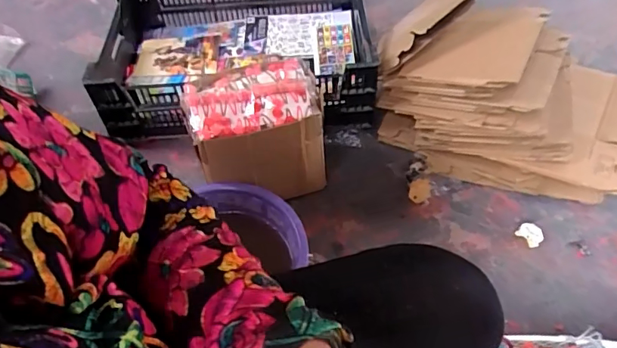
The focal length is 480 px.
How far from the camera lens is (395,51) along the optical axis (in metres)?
0.993

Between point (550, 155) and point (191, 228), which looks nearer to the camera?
point (191, 228)

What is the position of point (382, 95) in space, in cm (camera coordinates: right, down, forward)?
(16.0, -16.9, 104.0)

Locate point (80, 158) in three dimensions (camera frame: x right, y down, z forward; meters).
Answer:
(-0.126, -0.009, 0.266)

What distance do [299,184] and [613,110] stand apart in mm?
681

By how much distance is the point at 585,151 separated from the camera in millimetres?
934

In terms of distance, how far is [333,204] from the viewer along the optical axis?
3.241 feet

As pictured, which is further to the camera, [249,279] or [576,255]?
[576,255]

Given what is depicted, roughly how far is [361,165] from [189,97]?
38.8 cm

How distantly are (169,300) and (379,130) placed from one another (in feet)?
2.792

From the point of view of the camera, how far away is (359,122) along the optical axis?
1.082 meters

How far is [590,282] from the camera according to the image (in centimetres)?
86.6

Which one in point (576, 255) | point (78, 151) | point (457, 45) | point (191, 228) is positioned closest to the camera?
point (78, 151)

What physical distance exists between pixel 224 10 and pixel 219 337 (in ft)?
3.952

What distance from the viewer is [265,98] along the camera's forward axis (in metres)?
0.834

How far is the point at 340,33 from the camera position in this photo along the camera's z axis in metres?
1.185

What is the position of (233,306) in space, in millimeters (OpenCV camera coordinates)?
(-39, 69, 252)

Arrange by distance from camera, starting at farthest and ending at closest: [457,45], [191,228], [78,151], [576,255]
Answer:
[457,45] > [576,255] > [191,228] > [78,151]

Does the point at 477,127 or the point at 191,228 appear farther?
the point at 477,127

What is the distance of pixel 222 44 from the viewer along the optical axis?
124.4cm

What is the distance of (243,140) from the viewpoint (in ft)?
2.671

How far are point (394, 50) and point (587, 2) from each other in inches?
28.36

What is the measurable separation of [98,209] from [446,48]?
891 millimetres
